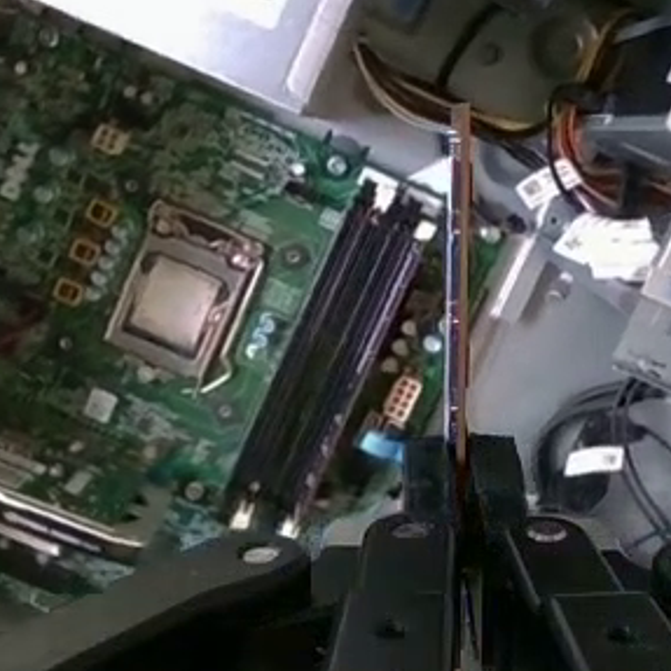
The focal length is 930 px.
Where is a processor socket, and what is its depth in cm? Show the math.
Location: (190, 284)
Edge pixels: (162, 368), (214, 223)
Size in the image = √((214 - 162)² + (368 - 223)²) = 154 px
Physical size ≈ 6.7 cm
Depth = focal length · physical size / size in the image = 930 · 6.7 / 154 = 40.5 cm
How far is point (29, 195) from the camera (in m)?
0.394
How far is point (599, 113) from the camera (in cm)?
33.1
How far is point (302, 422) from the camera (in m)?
0.400
